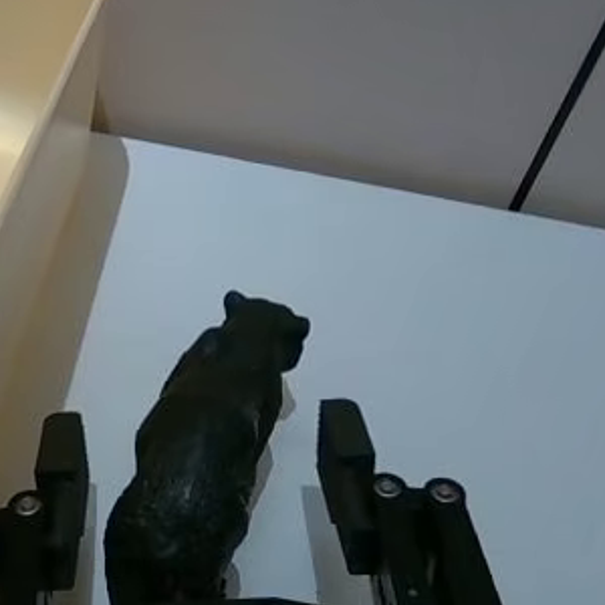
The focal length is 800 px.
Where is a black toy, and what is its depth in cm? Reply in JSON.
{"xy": [204, 438], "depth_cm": 15.5}
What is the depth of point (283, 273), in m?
0.258
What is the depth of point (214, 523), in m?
0.158
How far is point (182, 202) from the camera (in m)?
0.274
